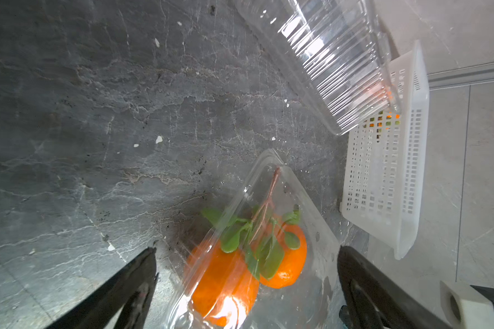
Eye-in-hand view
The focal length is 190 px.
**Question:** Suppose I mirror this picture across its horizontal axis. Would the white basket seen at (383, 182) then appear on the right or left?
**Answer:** right

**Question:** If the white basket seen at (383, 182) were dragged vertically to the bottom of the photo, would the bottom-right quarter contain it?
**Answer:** yes

